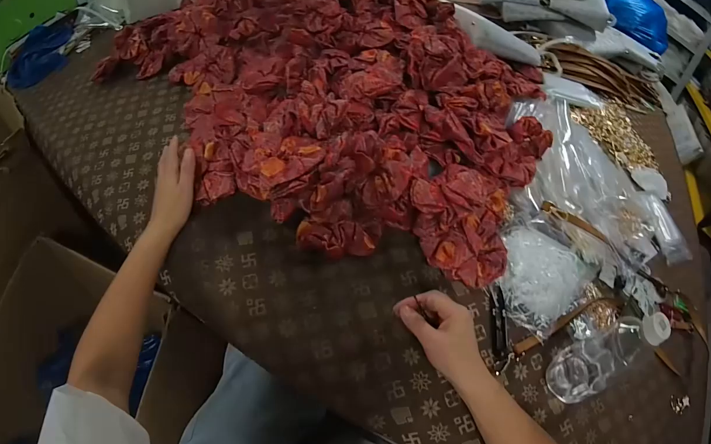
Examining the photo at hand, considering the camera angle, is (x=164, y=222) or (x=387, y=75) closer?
(x=164, y=222)

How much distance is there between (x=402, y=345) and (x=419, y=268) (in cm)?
11.2

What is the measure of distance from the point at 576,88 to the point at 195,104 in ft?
3.044

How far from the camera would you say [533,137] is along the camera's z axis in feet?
1.869

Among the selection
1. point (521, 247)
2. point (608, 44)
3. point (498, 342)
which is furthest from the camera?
point (608, 44)

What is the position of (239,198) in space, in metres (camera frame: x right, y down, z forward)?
(-0.167, -0.034, 0.502)

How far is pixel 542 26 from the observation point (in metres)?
1.065

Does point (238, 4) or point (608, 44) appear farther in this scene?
point (608, 44)

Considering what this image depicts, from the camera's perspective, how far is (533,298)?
1.424ft

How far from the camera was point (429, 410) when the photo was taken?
357 millimetres

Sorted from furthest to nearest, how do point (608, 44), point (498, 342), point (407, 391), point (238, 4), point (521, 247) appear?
point (608, 44), point (238, 4), point (521, 247), point (498, 342), point (407, 391)

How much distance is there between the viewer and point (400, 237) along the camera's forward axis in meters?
0.490

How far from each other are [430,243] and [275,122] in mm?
286

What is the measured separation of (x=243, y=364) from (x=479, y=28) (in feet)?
2.852

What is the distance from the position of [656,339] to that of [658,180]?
65.3 cm

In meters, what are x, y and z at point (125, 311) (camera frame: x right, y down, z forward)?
(-0.241, 0.094, 0.310)

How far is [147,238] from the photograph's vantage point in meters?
0.379

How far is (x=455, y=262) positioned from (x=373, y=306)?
0.380ft

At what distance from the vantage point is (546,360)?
399 mm

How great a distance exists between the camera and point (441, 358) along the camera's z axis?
345 millimetres

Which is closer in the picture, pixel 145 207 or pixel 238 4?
pixel 145 207

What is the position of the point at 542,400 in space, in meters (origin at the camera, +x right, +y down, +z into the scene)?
(0.232, 0.226, 0.365)

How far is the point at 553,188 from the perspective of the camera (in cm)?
55.2
